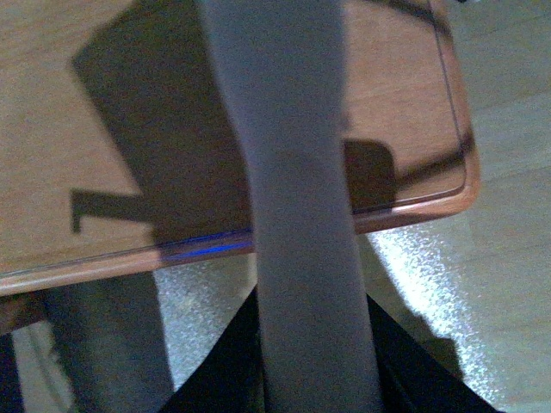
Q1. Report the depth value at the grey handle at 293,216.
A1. 7.3 centimetres or so.

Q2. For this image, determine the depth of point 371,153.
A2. 13.6 centimetres from the camera.

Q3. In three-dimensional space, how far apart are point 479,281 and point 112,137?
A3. About 62.3 centimetres, straight-line.

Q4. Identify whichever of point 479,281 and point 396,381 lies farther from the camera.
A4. Point 479,281 is further.

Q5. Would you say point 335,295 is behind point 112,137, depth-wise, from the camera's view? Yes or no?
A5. no

